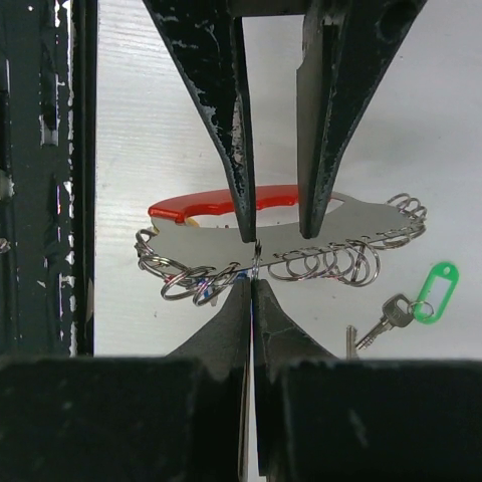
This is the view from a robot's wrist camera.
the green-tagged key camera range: 11.1 inches
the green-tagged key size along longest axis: 1.9 inches
